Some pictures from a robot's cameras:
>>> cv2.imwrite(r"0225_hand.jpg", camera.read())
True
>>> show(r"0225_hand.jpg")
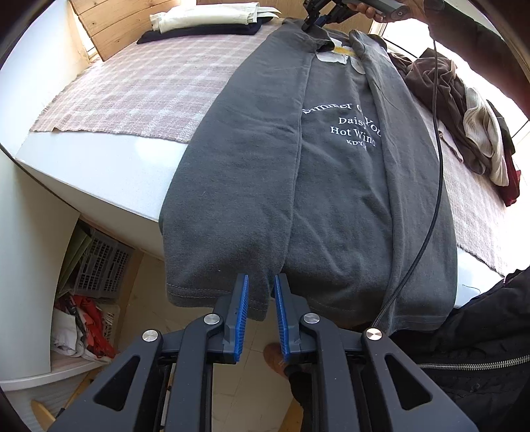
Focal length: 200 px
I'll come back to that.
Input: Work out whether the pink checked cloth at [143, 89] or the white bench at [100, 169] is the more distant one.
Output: Of the pink checked cloth at [143, 89] and the white bench at [100, 169], the one with the larger depth is the pink checked cloth.
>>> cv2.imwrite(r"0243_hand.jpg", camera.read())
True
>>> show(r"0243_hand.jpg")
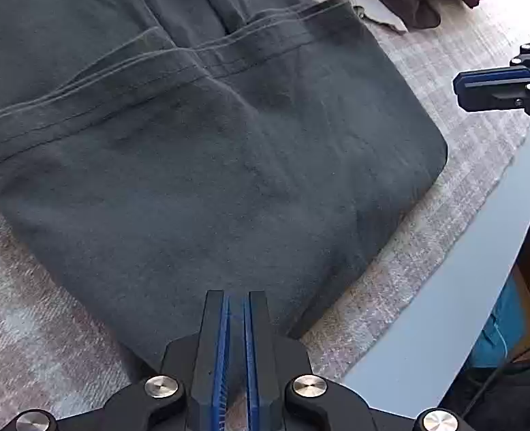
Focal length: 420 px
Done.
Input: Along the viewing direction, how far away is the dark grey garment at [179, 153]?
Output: From the viewpoint of this photo, the dark grey garment at [179, 153] is 0.175 m away.
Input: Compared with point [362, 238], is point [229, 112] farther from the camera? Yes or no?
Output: no
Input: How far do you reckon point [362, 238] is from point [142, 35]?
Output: From point [362, 238] to point [142, 35] it is 0.151 m.
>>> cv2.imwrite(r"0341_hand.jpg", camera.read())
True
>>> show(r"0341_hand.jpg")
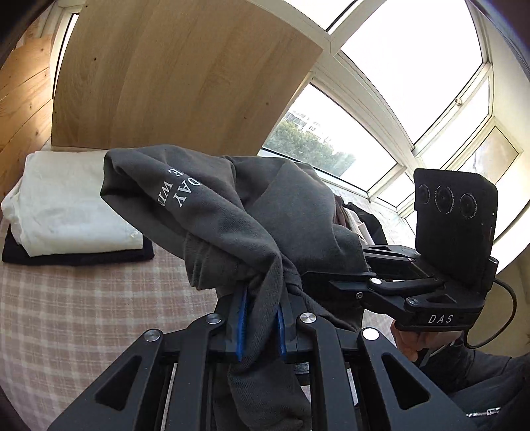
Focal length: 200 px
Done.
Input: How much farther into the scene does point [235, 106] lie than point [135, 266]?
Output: Behind point [135, 266], at a greater camera distance, sits point [235, 106], by 0.116 m.
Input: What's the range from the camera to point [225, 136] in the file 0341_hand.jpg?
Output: Along the camera's viewing axis, point [225, 136] in the file 0341_hand.jpg is 0.436 m out.
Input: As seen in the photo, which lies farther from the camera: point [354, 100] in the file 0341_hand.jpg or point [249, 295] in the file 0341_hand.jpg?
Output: Comparing point [354, 100] in the file 0341_hand.jpg with point [249, 295] in the file 0341_hand.jpg, the object at greater depth is point [354, 100] in the file 0341_hand.jpg.
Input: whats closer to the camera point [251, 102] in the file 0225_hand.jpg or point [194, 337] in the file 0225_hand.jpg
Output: Between point [251, 102] in the file 0225_hand.jpg and point [194, 337] in the file 0225_hand.jpg, the one more in the foreground is point [194, 337] in the file 0225_hand.jpg.
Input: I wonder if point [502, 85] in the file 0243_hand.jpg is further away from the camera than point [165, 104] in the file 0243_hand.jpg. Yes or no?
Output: yes
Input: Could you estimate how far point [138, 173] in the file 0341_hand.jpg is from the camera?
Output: Seen from the camera, point [138, 173] in the file 0341_hand.jpg lies at a depth of 0.097 m.
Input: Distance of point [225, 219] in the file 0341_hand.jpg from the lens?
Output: The estimated depth of point [225, 219] in the file 0341_hand.jpg from the camera is 0.099 m.
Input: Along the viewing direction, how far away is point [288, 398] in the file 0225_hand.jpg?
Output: The estimated depth of point [288, 398] in the file 0225_hand.jpg from the camera is 0.724 m.
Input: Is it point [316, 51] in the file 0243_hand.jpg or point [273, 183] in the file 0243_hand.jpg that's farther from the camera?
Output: Checking point [316, 51] in the file 0243_hand.jpg against point [273, 183] in the file 0243_hand.jpg, the farther from the camera turns out to be point [316, 51] in the file 0243_hand.jpg.
